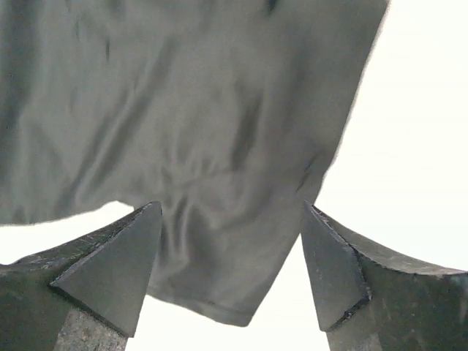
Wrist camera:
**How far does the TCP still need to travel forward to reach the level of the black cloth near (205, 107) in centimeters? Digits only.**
10.2

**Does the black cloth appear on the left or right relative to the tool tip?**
left

